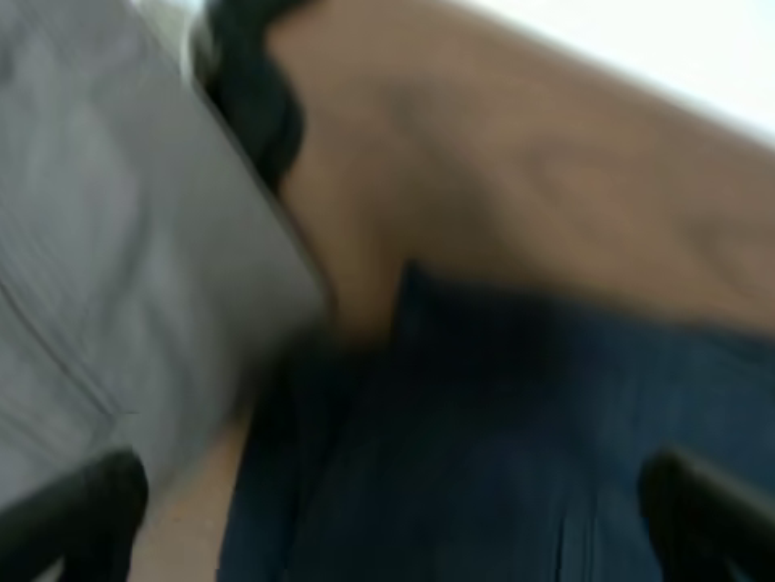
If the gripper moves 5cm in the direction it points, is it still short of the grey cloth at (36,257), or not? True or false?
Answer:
true
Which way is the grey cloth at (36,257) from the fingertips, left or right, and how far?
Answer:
left 12.7cm
